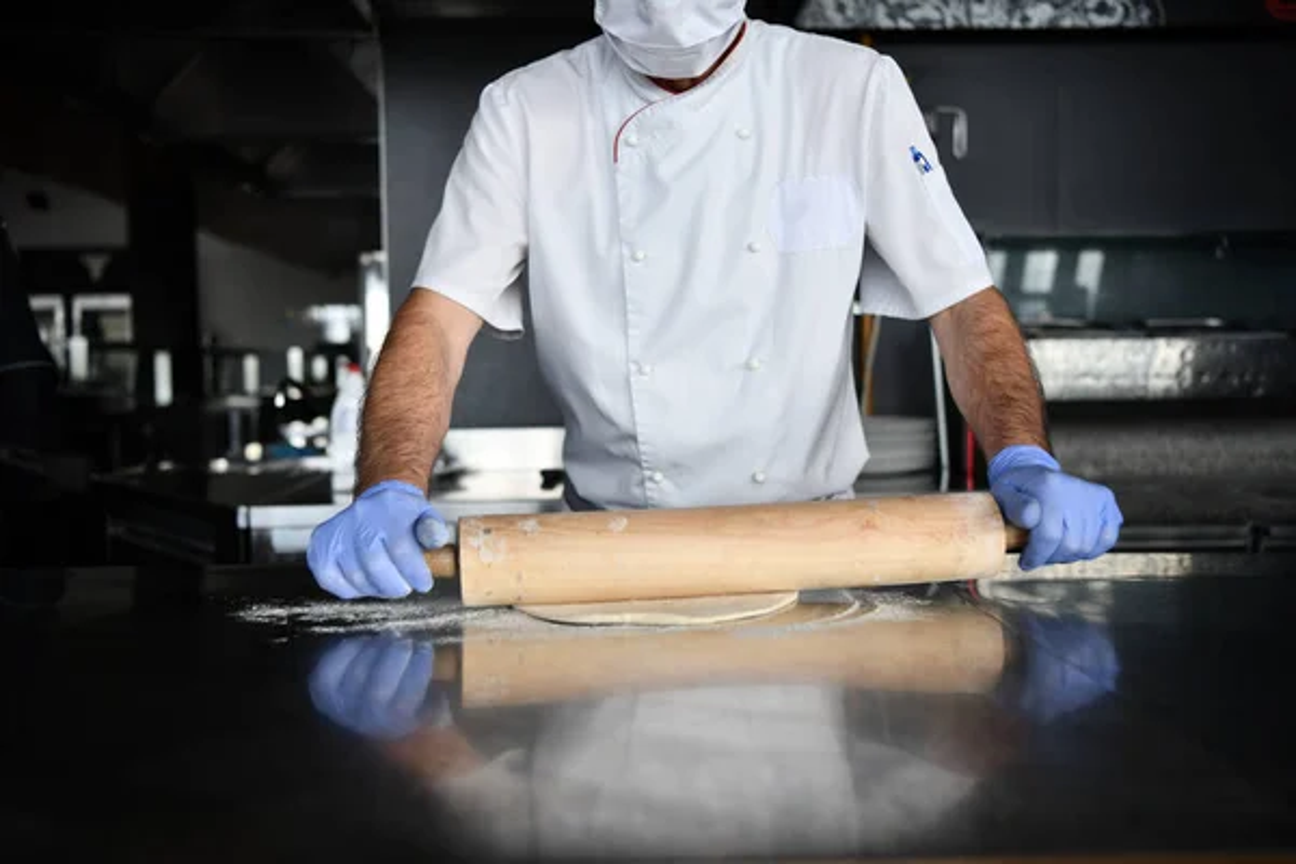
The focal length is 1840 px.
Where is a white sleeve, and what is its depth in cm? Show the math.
Pixel: (910, 212)
Edges: (882, 57), (929, 316)
Size in the image = √((929 - 882)² + (316 - 57)²) = 263 px
Actual size ≈ 25.5 cm
Depth = focal length × actual size / size in the image = 1840 × 25.5 / 263 = 178.4 cm
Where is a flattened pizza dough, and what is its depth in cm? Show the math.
Pixel: (666, 610)
Edges: (515, 608), (795, 601)
Size in the image = √((795 - 515)² + (608 - 601)²) = 280 px
Actual size ≈ 22.2 cm
Depth = focal length × actual size / size in the image = 1840 × 22.2 / 280 = 145.9 cm
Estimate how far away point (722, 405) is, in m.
1.793
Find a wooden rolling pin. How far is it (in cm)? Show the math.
Pixel: (726, 549)
Edges: (428, 562), (1024, 536)
Size in the image = √((1024 - 428)² + (562 - 536)²) = 597 px
Actual size ≈ 45.5 cm
Depth = focal length × actual size / size in the image = 1840 × 45.5 / 597 = 140.2 cm
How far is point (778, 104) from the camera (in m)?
1.819
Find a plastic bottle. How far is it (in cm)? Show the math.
Pixel: (346, 424)
Edges: (340, 487), (353, 363)
Size in the image = √((353 - 340)² + (487 - 363)²) = 125 px
Actual size ≈ 20.6 cm
Depth = focal length × actual size / size in the image = 1840 × 20.6 / 125 = 303.2 cm
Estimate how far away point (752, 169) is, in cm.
180.9
